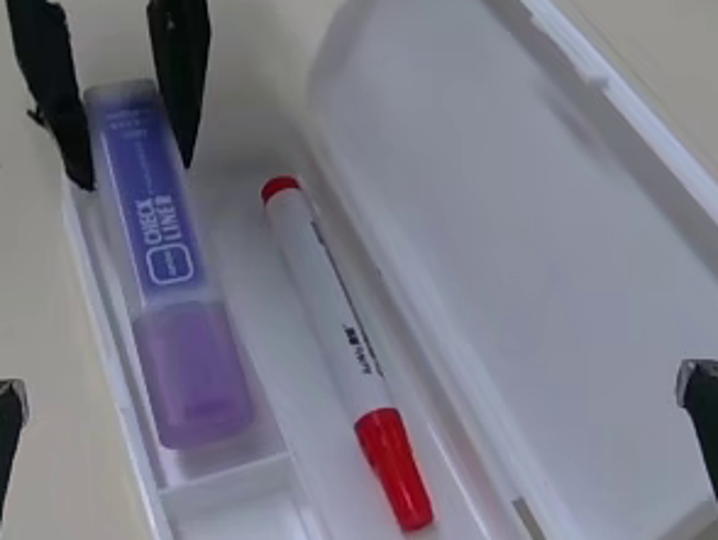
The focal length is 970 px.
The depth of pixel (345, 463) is 0.269 m.
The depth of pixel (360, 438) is 0.270 m.
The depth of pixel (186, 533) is 0.250 m.
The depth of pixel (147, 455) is 0.265 m.
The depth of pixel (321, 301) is 0.294 m.
